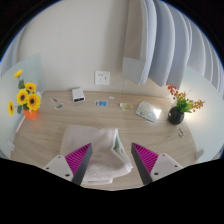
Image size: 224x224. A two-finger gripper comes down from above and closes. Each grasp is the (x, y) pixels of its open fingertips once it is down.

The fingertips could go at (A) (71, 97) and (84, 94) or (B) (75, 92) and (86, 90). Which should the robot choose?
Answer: A

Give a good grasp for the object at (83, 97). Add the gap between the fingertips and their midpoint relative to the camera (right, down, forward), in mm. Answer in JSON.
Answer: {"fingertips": [[71, 97], [84, 94]], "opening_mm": 84, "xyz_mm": [-204, -94, 489]}

